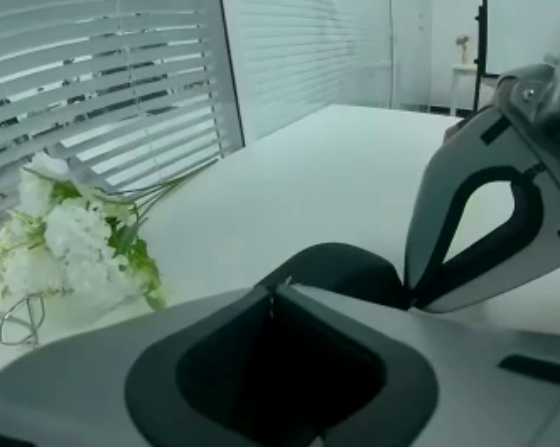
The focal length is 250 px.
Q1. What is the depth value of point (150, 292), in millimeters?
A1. about 176 millimeters

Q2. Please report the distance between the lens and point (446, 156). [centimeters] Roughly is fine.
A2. about 11 centimeters

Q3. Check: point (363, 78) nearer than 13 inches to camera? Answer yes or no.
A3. no

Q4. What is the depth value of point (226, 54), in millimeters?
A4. about 347 millimeters

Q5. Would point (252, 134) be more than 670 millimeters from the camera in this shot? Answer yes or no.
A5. no

